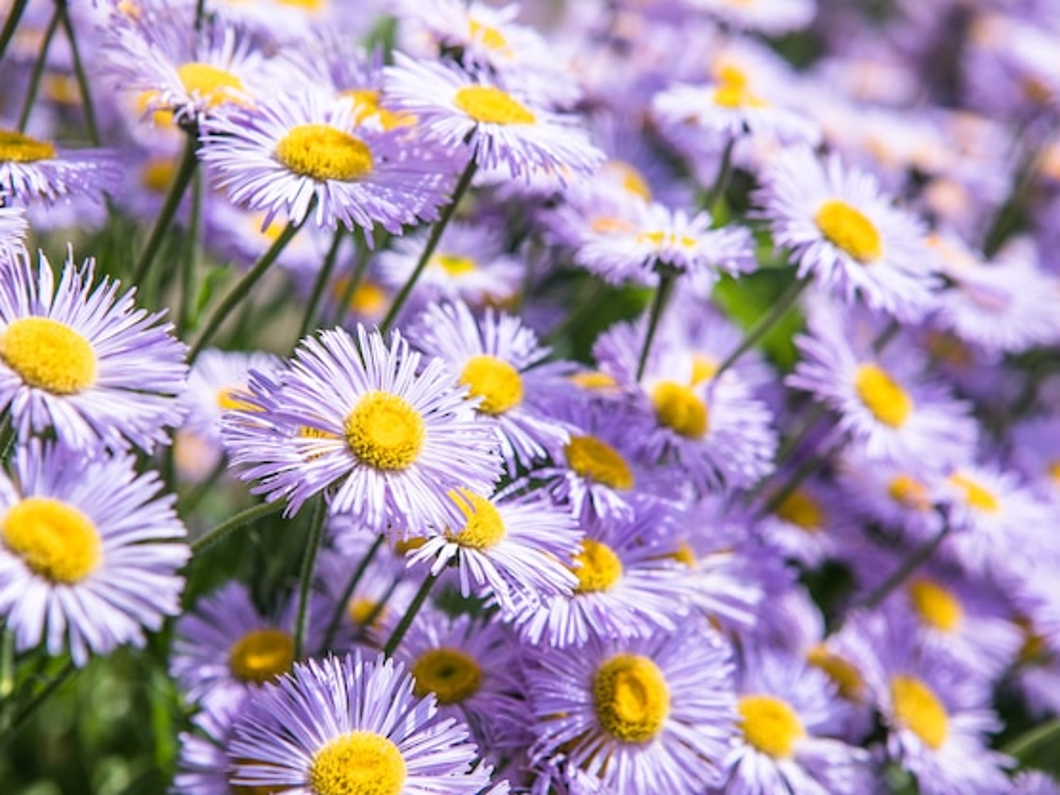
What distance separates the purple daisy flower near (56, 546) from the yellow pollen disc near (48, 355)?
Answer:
33 millimetres
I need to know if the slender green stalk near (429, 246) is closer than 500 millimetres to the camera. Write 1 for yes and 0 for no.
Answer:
1
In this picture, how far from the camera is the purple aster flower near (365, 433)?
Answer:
318 millimetres
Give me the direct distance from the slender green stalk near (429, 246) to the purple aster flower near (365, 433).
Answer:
53 millimetres
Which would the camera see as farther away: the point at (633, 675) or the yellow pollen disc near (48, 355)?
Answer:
The point at (633, 675)
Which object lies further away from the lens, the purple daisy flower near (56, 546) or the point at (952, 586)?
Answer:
The point at (952, 586)
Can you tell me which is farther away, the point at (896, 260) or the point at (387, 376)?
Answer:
The point at (896, 260)
